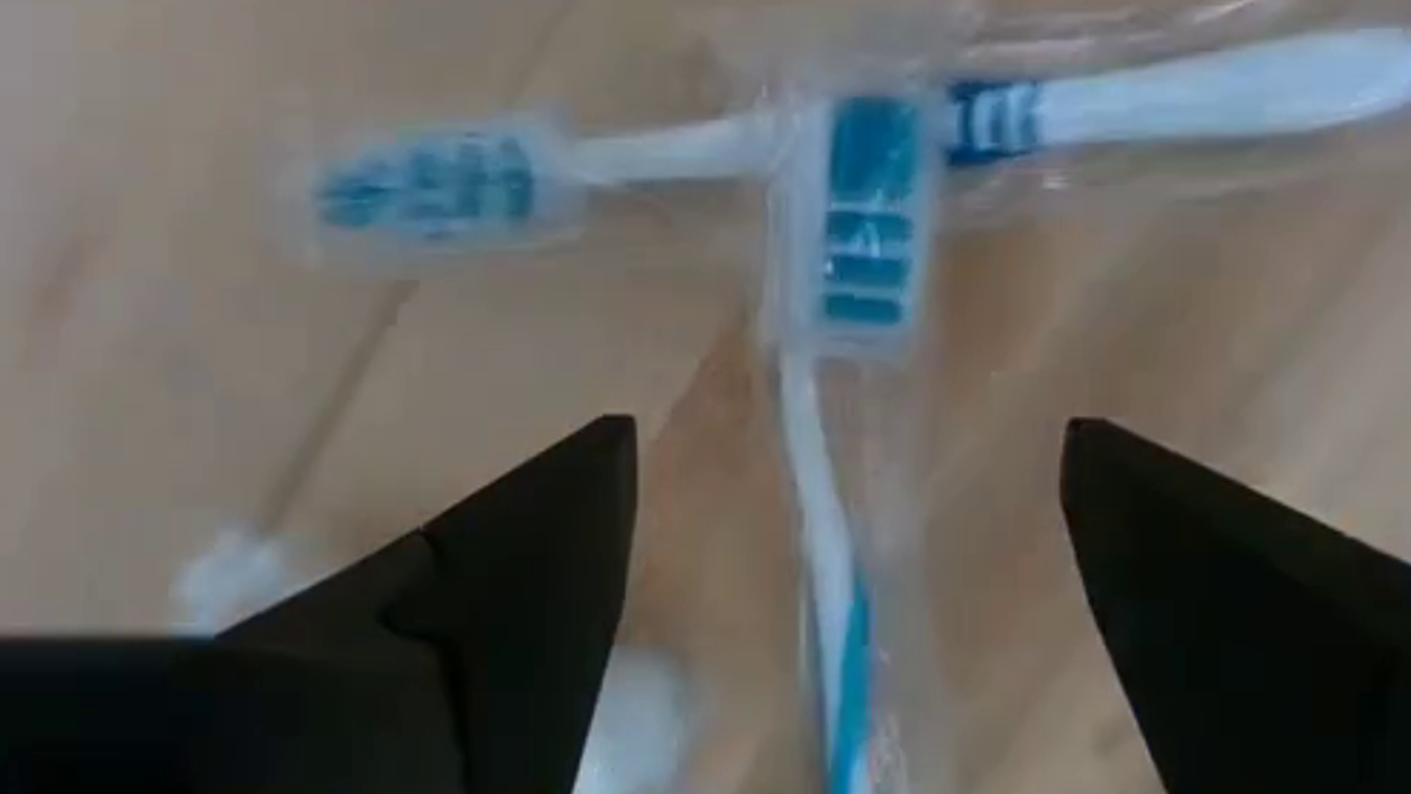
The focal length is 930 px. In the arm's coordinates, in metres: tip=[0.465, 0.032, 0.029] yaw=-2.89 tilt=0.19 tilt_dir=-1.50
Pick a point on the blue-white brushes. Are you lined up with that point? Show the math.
Blue-white brushes: at (832, 247)
Going straight down, the gripper lands at: (823, 379)
Offset right in the image ≈ 0.000 m
Offset up in the image ≈ 0.023 m
Image right, in the arm's axes = (cos(yaw), sin(yaw)) = (cos(-2.89), sin(-2.89)) = (-0.969, -0.249)
Image up, in the arm's axes = (-sin(yaw), cos(yaw)) = (0.249, -0.969)
Move = offset right × image right + offset up × image up = 0.000 × (-0.969, -0.249) + 0.023 × (0.249, -0.969) = (0.006, -0.022) m
Goal = tip + move = (0.465, 0.032) + (0.006, -0.022) = (0.471, 0.010) m
Length of the move = √(0.006² + (-0.022)²) = 0.023 m
Lined up (within 0.02 m)? 0.023 ≥ 0.02, so no
